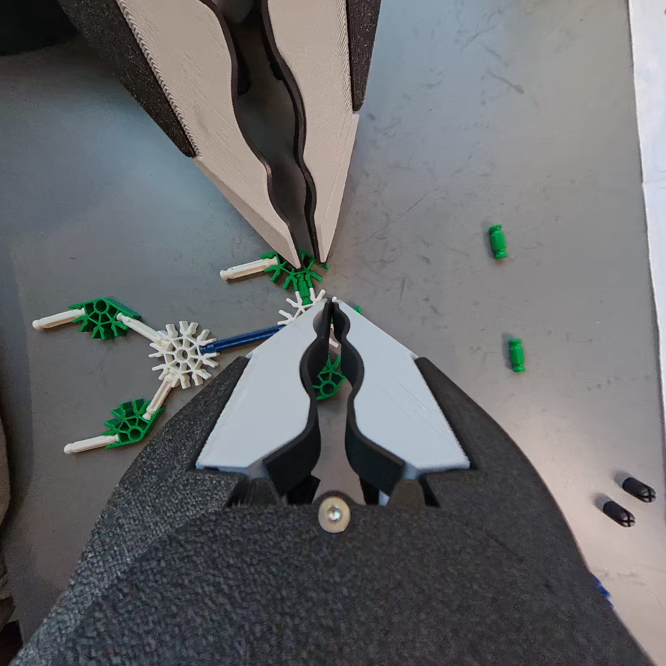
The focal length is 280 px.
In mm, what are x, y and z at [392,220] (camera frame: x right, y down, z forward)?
(33, -62, 157)

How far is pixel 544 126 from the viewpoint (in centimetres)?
15.1

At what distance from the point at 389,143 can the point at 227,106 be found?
0.094 m

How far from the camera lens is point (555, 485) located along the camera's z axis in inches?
6.20

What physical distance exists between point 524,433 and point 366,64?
18.6 cm

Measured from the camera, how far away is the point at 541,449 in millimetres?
157

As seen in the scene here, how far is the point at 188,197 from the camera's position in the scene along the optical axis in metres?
0.162

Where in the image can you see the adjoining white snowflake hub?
[299,307]

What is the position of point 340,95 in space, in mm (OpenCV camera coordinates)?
(3, -85, 101)

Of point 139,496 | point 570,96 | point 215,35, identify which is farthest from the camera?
point 570,96

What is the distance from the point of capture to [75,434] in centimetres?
17.0

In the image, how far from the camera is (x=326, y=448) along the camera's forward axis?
163mm

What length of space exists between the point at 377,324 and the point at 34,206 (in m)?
0.212

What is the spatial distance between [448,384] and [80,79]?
25.2 centimetres

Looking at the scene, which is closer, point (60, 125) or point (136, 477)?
point (136, 477)

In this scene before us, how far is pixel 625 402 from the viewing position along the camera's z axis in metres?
0.154

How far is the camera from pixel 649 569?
6.15 inches

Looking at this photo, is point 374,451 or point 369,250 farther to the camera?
point 369,250
